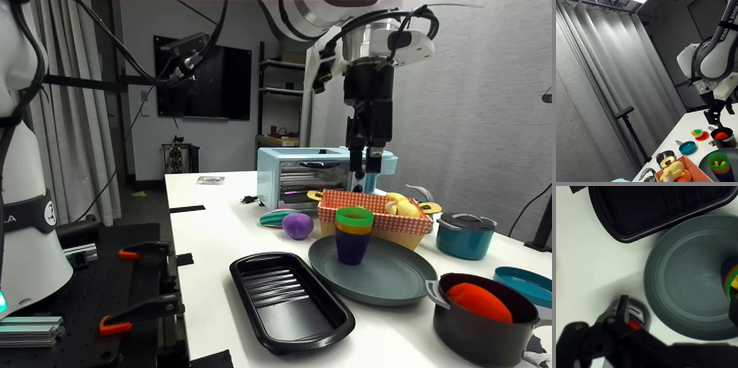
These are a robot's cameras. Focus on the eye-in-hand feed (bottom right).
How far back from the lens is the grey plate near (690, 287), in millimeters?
392 mm

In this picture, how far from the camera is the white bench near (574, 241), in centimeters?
41 cm

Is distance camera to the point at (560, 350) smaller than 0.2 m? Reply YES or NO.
YES

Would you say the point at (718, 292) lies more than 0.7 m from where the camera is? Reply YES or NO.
NO

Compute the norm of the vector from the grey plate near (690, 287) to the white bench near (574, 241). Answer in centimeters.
27 cm

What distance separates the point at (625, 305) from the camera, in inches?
5 in

